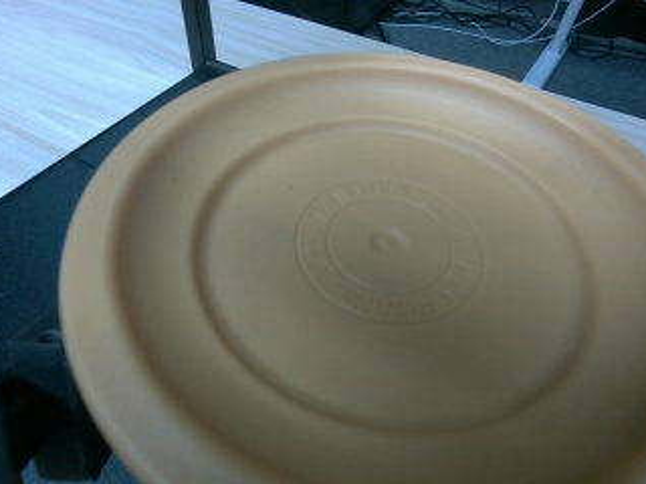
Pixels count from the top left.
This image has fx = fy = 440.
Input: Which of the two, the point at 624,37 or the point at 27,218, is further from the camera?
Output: The point at 624,37
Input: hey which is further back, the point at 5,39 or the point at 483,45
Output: The point at 483,45
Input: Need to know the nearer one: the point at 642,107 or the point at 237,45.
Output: The point at 237,45
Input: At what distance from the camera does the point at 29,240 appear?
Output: 6.2 inches
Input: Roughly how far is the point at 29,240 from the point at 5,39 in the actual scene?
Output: 8.1 inches
